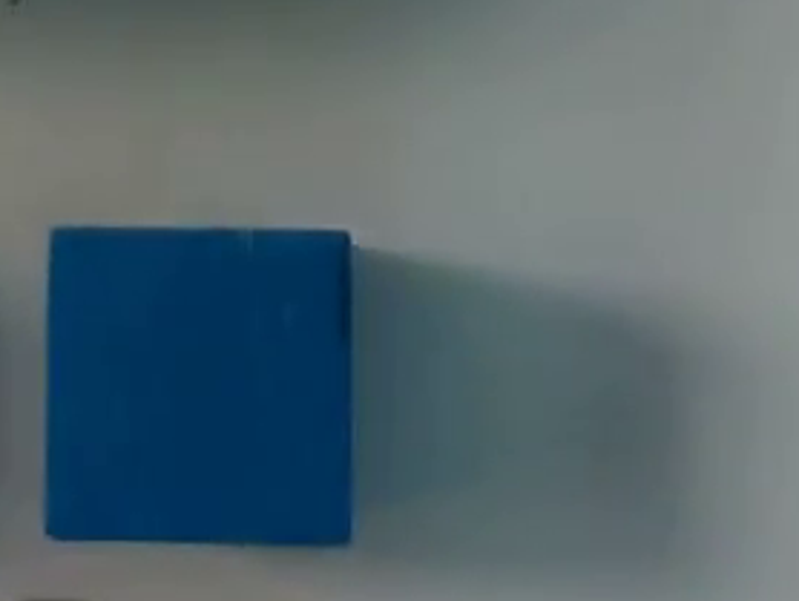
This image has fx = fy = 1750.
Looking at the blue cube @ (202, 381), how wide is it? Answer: 4.9 cm
